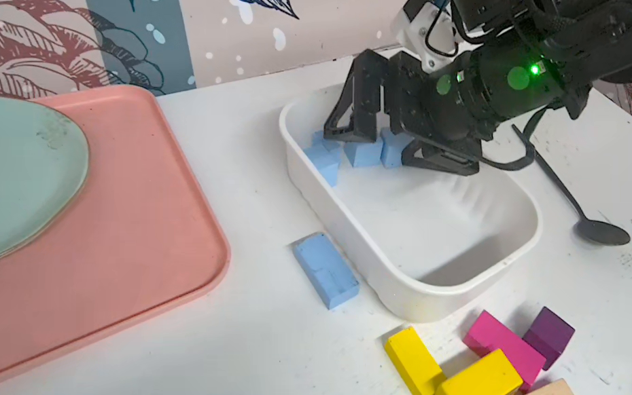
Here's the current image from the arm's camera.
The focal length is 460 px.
how about the point at (1,311), is it farther than 75 cm from the camera
(Y/N) N
Can you see whether the point at (90,115) or the point at (73,358) is farther from the camera? The point at (90,115)
What distance is the point at (61,275) from the camera at? 38.6 cm
At what distance from the camera does the point at (96,281) appear? 38.4 cm
